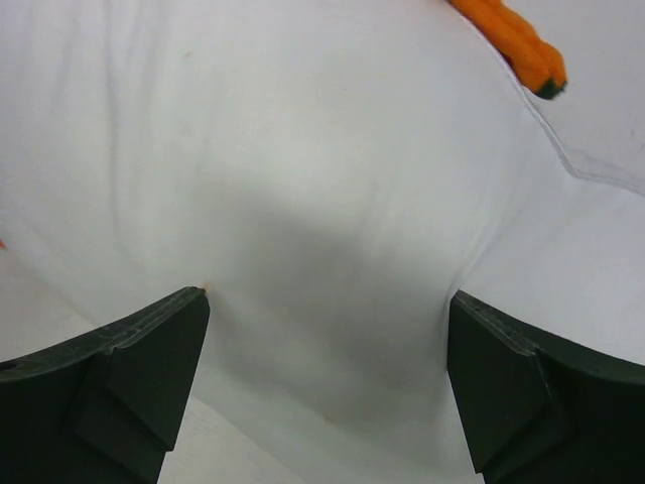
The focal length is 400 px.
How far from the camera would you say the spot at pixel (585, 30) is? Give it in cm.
38.2 cm
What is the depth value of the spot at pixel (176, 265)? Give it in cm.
16.7 cm
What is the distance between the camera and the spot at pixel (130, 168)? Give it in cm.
16.7 cm
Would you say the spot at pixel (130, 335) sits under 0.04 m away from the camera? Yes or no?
no
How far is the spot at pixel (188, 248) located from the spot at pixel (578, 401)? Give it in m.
0.141 m
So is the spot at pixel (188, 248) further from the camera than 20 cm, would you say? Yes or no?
no
